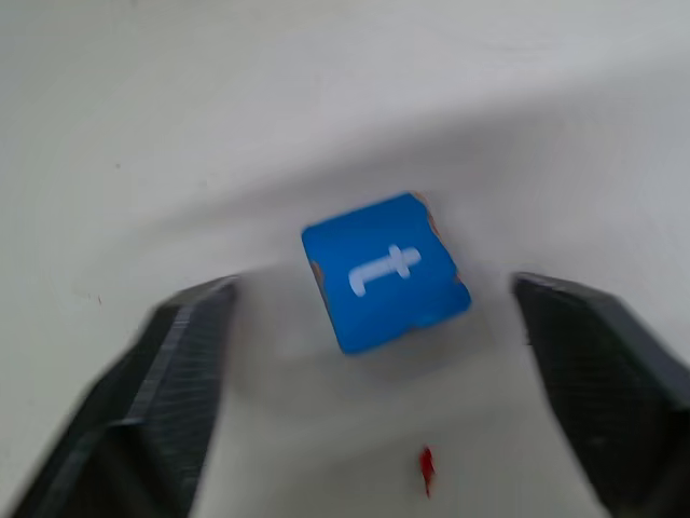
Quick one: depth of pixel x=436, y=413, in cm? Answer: Approximately 9.5 cm.
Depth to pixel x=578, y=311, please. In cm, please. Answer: Close to 7.5 cm.
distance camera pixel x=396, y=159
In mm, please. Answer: It's about 113 mm away.
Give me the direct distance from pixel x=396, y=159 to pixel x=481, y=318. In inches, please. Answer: Estimated: 1.8 in.
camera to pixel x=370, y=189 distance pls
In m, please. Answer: Looks like 0.111 m.
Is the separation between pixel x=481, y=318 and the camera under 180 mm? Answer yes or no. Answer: Yes
